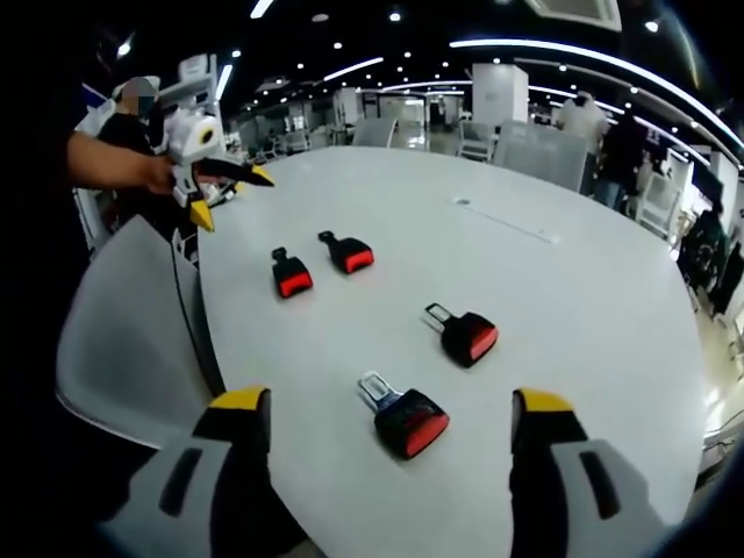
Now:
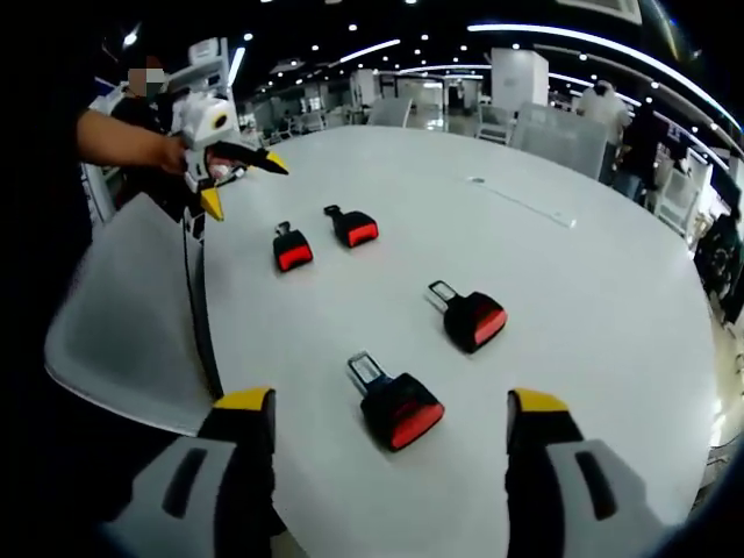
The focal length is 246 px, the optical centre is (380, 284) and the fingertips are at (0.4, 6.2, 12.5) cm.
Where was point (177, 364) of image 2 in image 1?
[184, 391]
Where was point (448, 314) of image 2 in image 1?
[444, 334]
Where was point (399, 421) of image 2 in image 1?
[409, 432]
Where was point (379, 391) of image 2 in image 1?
[389, 406]
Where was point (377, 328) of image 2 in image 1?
[378, 351]
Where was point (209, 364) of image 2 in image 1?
[218, 391]
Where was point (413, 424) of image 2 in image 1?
[422, 434]
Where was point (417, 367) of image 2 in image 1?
[420, 383]
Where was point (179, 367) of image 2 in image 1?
[186, 395]
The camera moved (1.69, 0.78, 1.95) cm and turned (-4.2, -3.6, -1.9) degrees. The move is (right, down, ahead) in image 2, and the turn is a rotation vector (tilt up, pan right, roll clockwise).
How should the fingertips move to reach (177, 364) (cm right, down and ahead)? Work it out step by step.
In image 1: (184, 391)
Lens distortion: too large to triangulate
Depth by eye ~ 18.3 cm
Right of the camera ~ -21.4 cm
Down from the camera ~ 8.4 cm
Offset = (right, down, depth) - fingertips = (-21.4, 8.4, 18.3) - (0.4, 6.2, 12.5) = (-21.8, 2.2, 5.8) cm
Would closing now pinch that exact spot? no
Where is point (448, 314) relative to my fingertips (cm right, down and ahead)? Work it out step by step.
In image 1: (444, 334)
Lens distortion: too large to triangulate
Depth by eye ~ 22.6 cm
Right of the camera ~ 6.4 cm
Down from the camera ~ 2.8 cm
Offset = (right, down, depth) - fingertips = (6.4, 2.8, 22.6) - (0.4, 6.2, 12.5) = (6.0, -3.4, 10.1) cm
Would closing now pinch that exact spot? no
